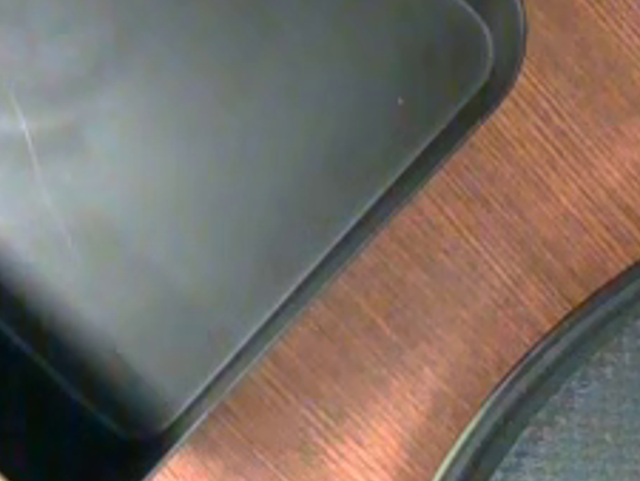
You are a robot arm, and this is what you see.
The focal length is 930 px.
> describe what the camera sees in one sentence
A shiny dark tray-like object with rounded corners sits on a brown wood-grain surface, with part of a round, dark-rimmed object with a grey textured middle at the lower right.
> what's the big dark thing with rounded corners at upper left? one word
Tray
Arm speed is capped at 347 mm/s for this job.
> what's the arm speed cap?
347 mm/s
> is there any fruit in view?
No, none visible.
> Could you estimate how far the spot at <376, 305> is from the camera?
278 millimeters
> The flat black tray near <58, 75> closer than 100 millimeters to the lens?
no
